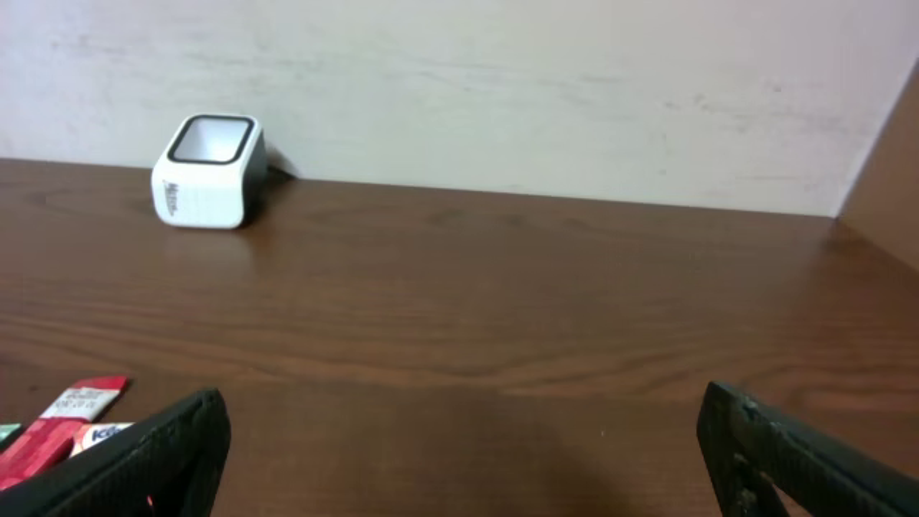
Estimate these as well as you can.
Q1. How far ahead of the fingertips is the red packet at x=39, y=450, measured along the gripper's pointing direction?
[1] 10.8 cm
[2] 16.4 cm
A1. 1

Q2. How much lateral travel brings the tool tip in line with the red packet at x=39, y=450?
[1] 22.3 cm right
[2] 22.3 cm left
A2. 2

